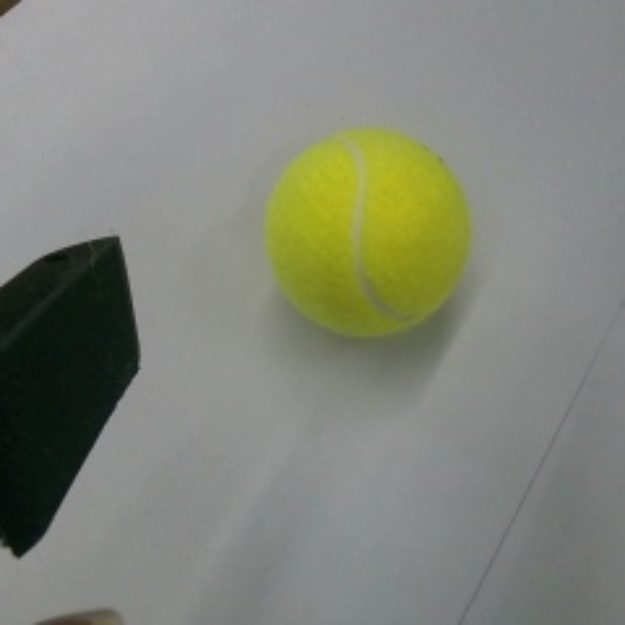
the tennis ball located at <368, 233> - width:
0.061 m
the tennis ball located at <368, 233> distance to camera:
0.155 m
